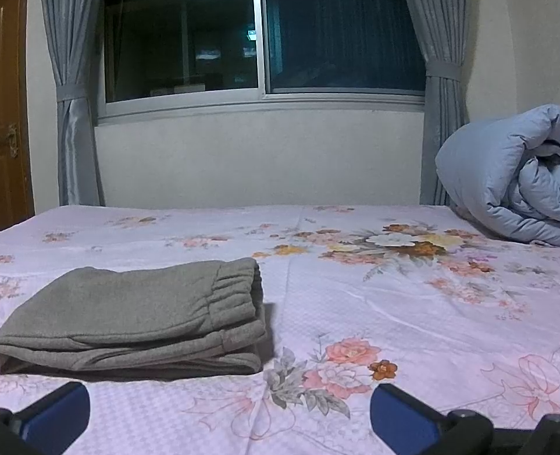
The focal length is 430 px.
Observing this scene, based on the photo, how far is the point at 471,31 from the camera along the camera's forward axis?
1.76m

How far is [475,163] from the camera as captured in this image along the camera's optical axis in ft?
3.15

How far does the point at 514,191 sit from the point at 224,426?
865 millimetres

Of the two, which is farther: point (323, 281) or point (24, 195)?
point (24, 195)

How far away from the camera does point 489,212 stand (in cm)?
90.8

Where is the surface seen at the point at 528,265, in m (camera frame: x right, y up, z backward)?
(0.480, -0.055, -0.734)

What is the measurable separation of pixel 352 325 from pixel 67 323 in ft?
1.04

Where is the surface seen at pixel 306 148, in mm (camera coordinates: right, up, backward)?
(122, 357, -1920)

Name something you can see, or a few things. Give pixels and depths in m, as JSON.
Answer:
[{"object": "rolled blue duvet", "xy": [539, 175], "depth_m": 0.869}]

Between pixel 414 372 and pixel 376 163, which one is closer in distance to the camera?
pixel 414 372

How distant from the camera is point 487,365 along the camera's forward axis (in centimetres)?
38.1

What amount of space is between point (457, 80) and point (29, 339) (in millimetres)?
1889

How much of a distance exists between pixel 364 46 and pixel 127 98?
3.830ft

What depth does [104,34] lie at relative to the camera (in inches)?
76.44

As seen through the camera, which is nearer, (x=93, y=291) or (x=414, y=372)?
(x=414, y=372)

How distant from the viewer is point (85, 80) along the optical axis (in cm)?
184.7

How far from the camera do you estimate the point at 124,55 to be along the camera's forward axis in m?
1.97

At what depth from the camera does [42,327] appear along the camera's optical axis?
388mm
